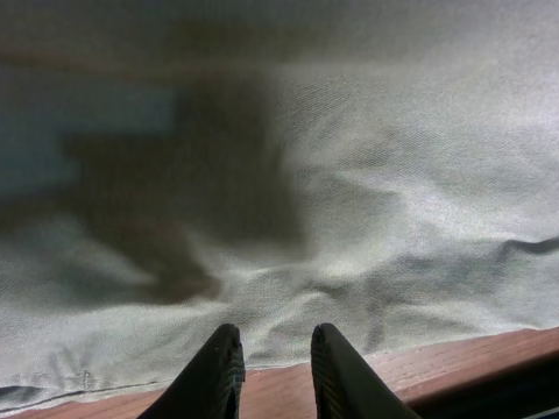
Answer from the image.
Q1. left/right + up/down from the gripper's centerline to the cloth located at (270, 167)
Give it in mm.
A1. left 1, then up 44

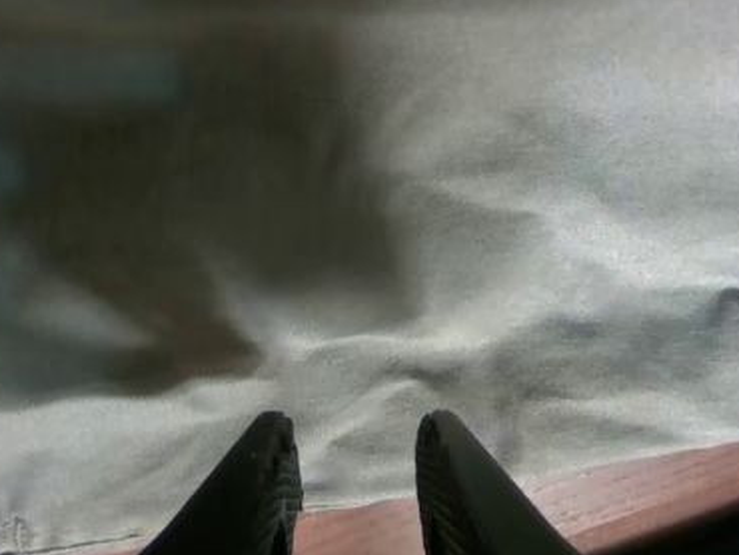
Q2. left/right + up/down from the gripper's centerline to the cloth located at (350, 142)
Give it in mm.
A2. left 0, then up 43

